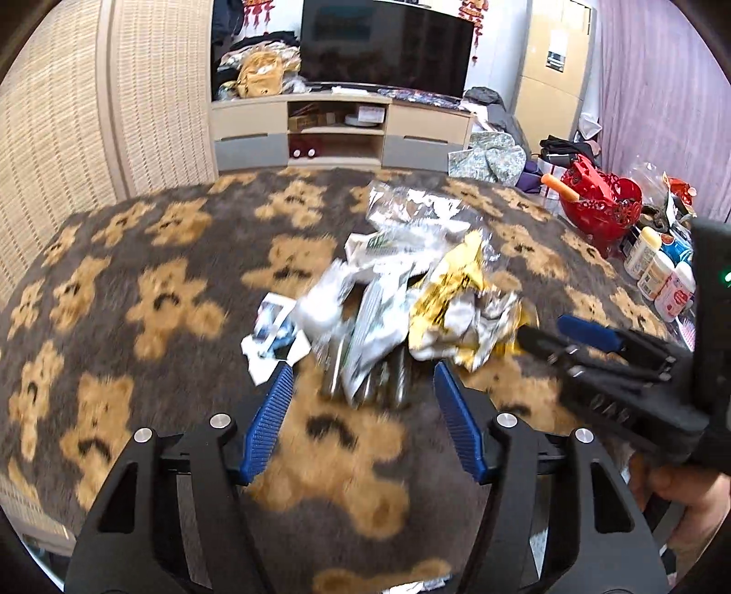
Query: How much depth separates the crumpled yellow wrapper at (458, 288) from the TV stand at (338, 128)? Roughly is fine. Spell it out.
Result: One thousand one hundred thirty-two millimetres.
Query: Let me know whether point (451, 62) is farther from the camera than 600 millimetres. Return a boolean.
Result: True
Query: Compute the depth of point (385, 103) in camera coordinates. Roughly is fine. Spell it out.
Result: One thousand one hundred ninety-eight millimetres.
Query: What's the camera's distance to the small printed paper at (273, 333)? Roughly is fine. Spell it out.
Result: One hundred eighty-three millimetres.
